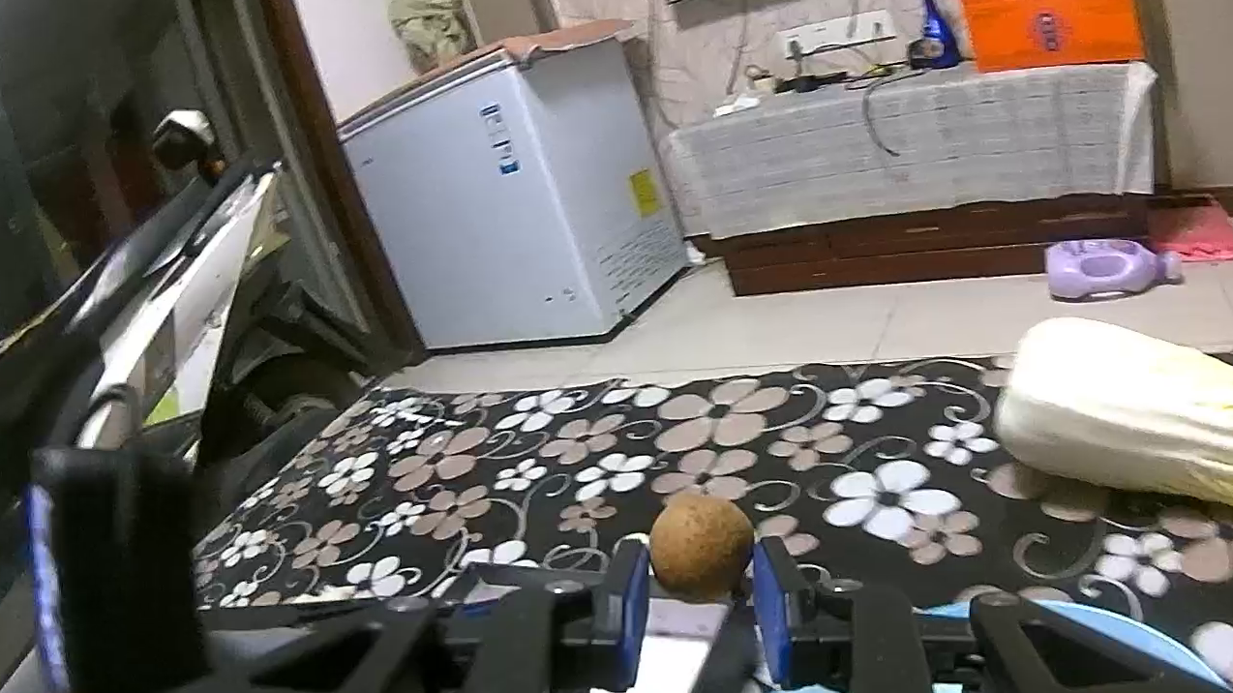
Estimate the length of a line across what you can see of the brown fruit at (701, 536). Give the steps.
Actual size ≈ 2.0 cm
Edge pixels: (689, 599), (710, 497)
Apparent size = √((710 − 689)² + (599 − 497)²) = 104 px
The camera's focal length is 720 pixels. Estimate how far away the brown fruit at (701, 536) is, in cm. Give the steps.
Depth = focal length × actual size ÷ apparent size = 720 × 2.0 ÷ 104 = 13.8 cm
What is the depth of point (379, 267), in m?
2.277
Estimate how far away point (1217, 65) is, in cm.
142.9
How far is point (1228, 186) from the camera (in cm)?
158.1
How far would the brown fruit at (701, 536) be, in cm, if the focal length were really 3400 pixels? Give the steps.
Depth = focal length × actual size ÷ apparent size = 3400 × 2.0 ÷ 104 = 65.4 cm
